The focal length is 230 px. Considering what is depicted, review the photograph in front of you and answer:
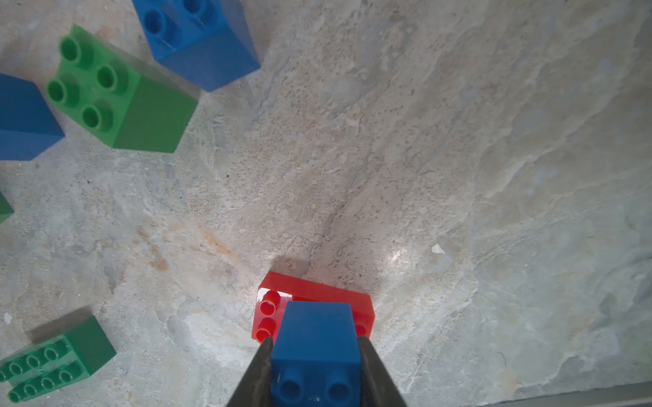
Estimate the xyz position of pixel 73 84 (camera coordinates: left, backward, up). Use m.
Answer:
(0.101, -0.089, 0.044)

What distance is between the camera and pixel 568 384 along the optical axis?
5.47 inches

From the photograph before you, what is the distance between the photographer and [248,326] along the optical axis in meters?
0.15

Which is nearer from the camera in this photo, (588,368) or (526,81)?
(526,81)

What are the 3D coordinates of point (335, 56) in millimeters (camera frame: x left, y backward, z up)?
(-5, -117, 68)

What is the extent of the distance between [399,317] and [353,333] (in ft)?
0.23

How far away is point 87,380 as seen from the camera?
6.34 inches

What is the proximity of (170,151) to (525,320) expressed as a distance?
0.22 m

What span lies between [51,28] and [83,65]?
78 millimetres

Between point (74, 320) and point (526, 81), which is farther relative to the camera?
point (74, 320)

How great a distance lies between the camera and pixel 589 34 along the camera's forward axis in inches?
4.38

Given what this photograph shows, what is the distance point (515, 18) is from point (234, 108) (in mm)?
140

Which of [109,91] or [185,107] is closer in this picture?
[109,91]

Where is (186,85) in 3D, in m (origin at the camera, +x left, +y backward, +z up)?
(0.075, -0.124, 0.059)

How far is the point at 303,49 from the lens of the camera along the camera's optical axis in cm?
11.8

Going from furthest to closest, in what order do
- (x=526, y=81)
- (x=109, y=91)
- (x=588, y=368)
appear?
(x=588, y=368) → (x=526, y=81) → (x=109, y=91)

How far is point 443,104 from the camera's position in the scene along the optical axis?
0.12 meters

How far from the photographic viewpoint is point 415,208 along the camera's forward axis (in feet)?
0.42

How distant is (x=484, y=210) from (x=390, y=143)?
60 millimetres

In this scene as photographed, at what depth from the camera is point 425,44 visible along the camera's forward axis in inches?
4.52

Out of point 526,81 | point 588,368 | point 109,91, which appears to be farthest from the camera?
point 588,368

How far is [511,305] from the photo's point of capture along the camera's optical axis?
134mm

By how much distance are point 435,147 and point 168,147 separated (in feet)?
0.47
